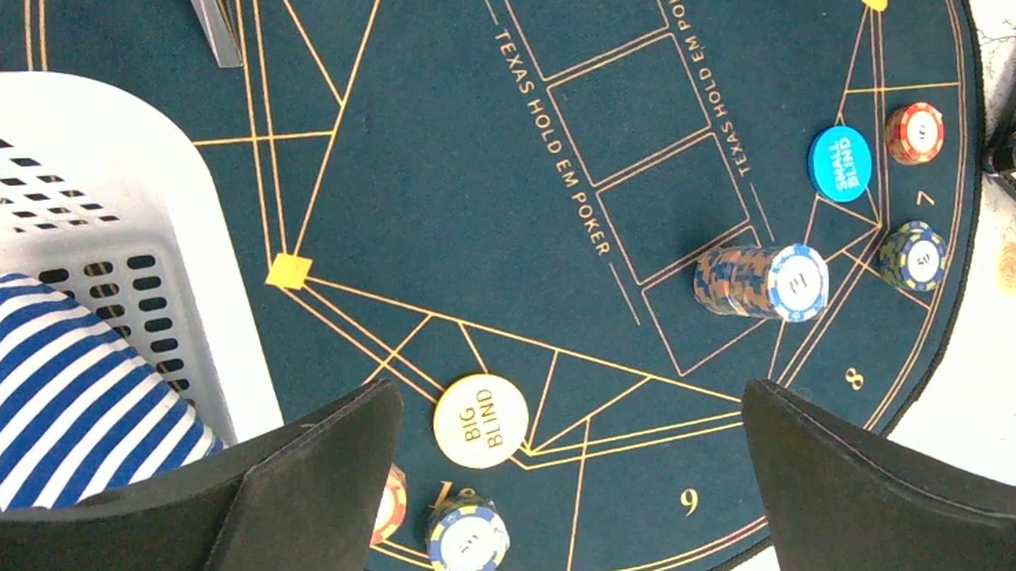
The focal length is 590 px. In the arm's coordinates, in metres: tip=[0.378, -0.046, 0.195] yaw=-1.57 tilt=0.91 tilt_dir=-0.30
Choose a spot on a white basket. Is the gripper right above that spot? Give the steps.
White basket: at (110, 229)
Where the gripper would land: (458, 340)
Offset right in the picture: about -0.149 m
Offset up in the picture: about 0.051 m
Picture right, in the arm's axes = (cos(yaw), sin(yaw)) = (cos(-1.57), sin(-1.57)) = (0.001, -1.000)
Picture up, in the arm's axes = (-sin(yaw), cos(yaw)) = (1.000, 0.001)
Move = offset right * picture right + offset up * picture up = -0.149 * (0.001, -1.000) + 0.051 * (1.000, 0.001) = (0.051, 0.149) m
Target = tip + move = (0.378, -0.046) + (0.051, 0.149) = (0.429, 0.103) m
Distance to move = sqrt(0.051^2 + 0.149^2) = 0.157 m
Lined up (within 0.02 m)? 0.157 >= 0.02, so no
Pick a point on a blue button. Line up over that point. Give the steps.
Blue button: at (840, 153)
Where the gripper would land: (458, 340)
Offset right in the picture: about 0.249 m
Offset up in the picture: about 0.121 m
Picture right, in the arm's axes = (cos(yaw), sin(yaw)) = (cos(-1.57), sin(-1.57)) = (0.001, -1.000)
Picture up, in the arm's axes = (-sin(yaw), cos(yaw)) = (1.000, 0.001)
Move = offset right * picture right + offset up * picture up = 0.249 * (0.001, -1.000) + 0.121 * (1.000, 0.001) = (0.121, -0.249) m
Target = tip + move = (0.378, -0.046) + (0.121, -0.249) = (0.499, -0.295) m
Distance to move = sqrt(0.121^2 + (-0.249)^2) = 0.277 m
Lined up already (within 0.02 m)? 0.277 >= 0.02, so no
